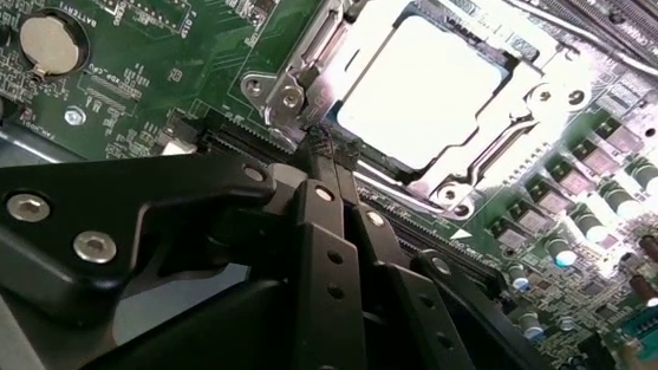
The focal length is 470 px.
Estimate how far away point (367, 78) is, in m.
0.152
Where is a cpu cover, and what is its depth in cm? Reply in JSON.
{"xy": [371, 37], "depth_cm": 14.5}
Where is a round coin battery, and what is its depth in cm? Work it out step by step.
Pixel: (50, 40)
Edges: (23, 54), (84, 30)
Apparent size = √((84 - 23)² + (54 - 30)²) = 66 px
True size ≈ 2.2 cm
Distance from the camera = focal length × true size / apparent size = 470 × 2.2 / 66 = 15.7 cm
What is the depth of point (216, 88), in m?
0.166
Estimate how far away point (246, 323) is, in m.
0.077
